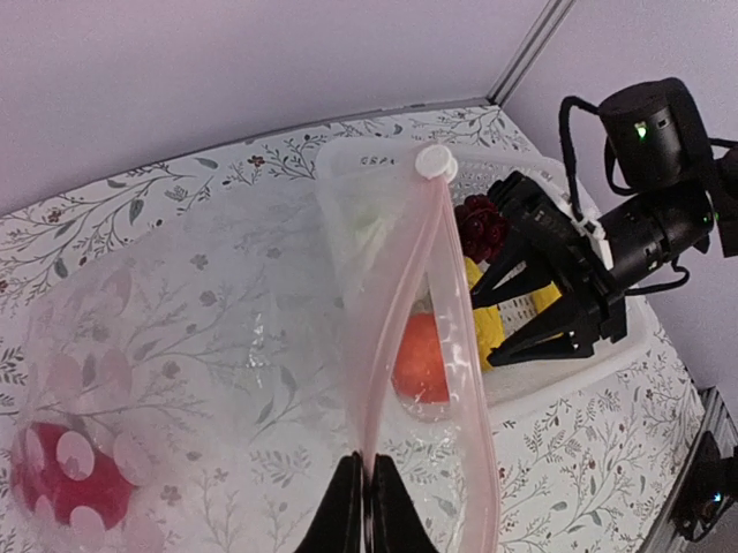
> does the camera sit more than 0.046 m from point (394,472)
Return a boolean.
True
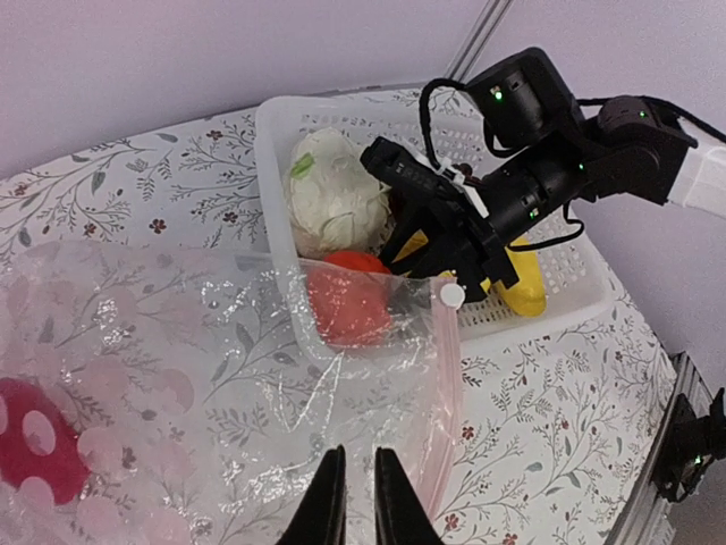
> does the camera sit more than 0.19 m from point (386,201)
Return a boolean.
True
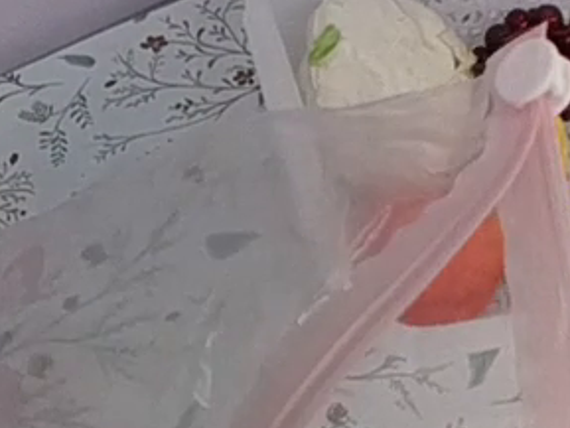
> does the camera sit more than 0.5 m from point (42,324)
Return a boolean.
False
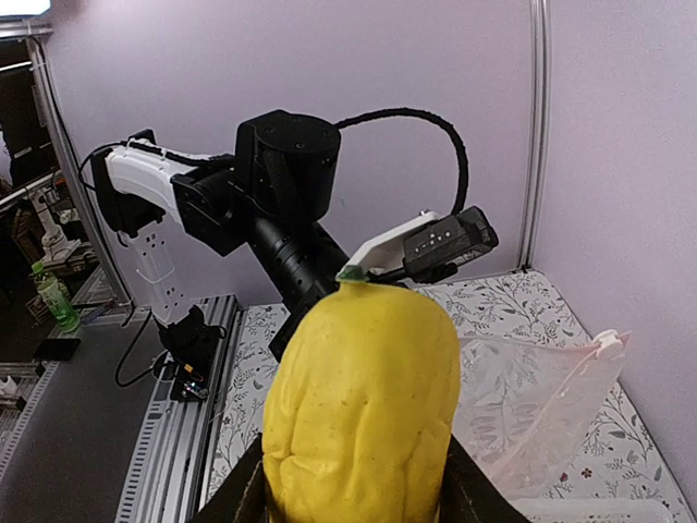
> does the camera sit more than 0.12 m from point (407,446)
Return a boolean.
False
